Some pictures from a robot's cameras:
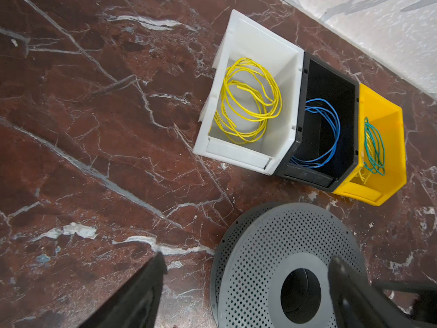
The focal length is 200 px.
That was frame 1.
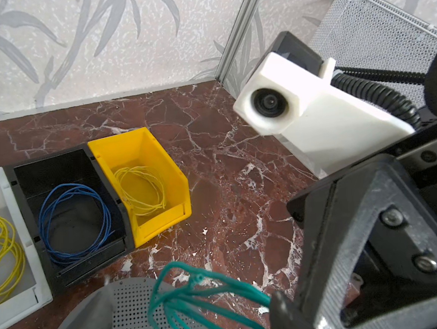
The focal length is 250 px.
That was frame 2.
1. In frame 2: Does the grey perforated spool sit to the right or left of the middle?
left
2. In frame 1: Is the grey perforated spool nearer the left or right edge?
right
